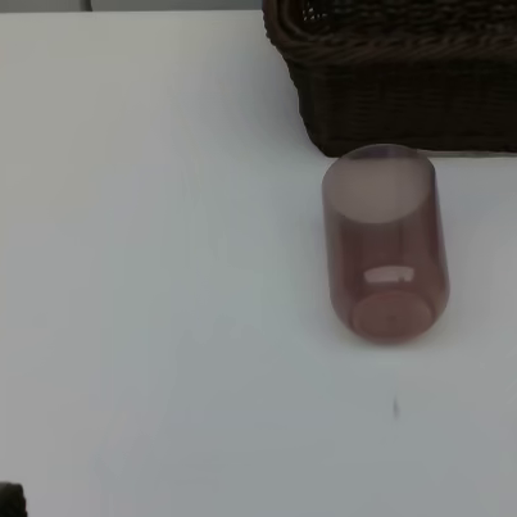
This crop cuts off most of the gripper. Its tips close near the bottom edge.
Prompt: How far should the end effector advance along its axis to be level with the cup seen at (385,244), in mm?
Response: roughly 276 mm

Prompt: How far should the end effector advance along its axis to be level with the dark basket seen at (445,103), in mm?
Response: roughly 372 mm

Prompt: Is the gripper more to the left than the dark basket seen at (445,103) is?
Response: yes

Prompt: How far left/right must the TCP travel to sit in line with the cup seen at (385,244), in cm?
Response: right 6.2 cm

